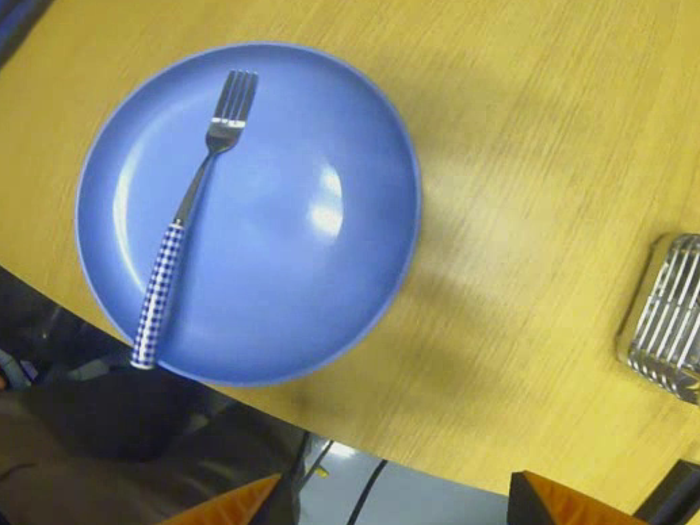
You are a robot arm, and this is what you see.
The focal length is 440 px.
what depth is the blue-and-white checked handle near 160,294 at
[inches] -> 9.4
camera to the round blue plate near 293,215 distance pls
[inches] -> 10.0
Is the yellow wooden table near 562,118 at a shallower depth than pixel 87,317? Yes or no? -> yes
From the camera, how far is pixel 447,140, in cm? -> 24.7
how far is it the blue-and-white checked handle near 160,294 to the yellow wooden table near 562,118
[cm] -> 26.5
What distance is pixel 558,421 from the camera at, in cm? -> 25.1
